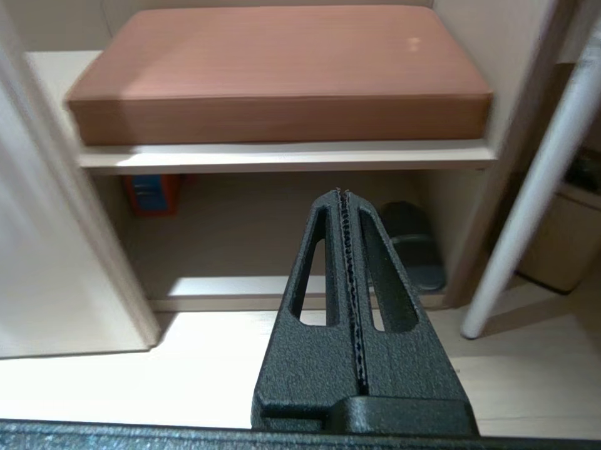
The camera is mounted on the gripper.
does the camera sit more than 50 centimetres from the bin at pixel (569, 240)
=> Yes.
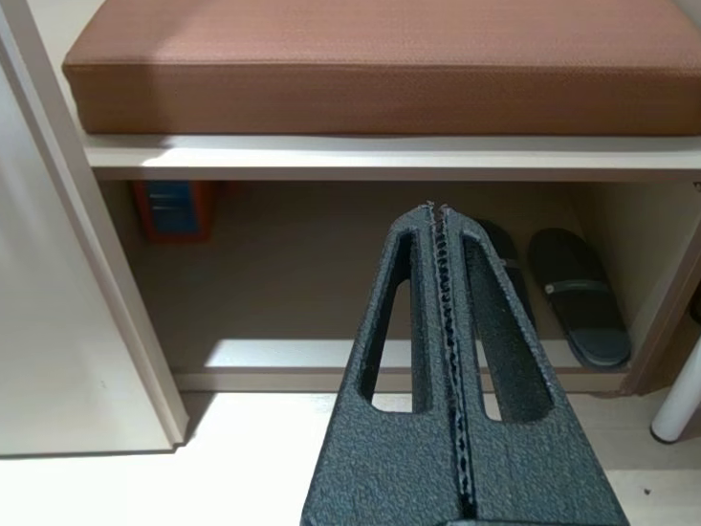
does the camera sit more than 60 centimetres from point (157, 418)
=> Yes.
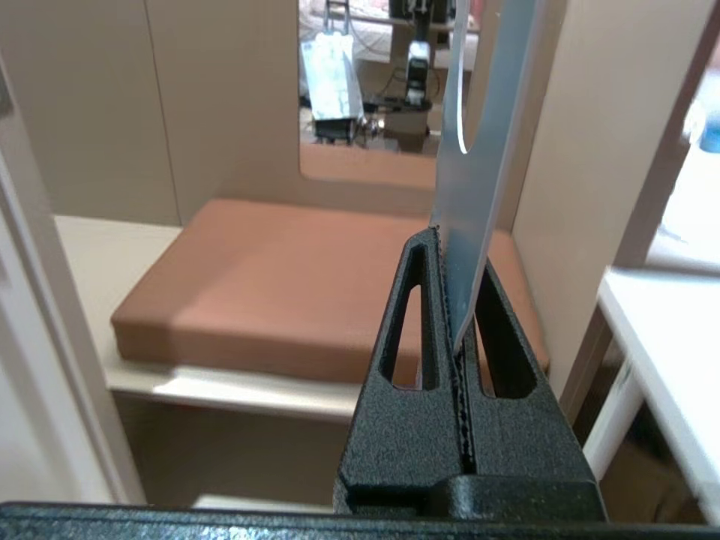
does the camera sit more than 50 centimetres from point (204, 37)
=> Yes.
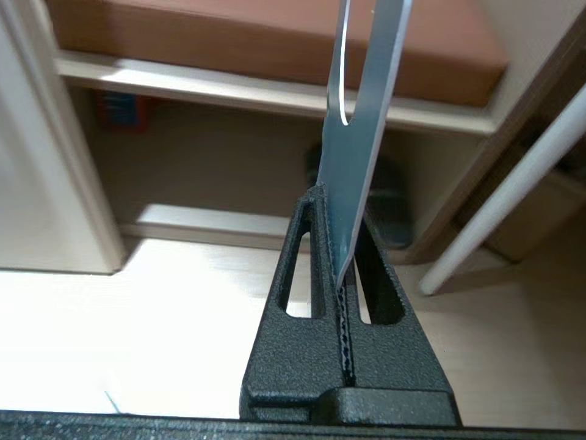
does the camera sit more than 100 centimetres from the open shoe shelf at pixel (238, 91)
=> No.
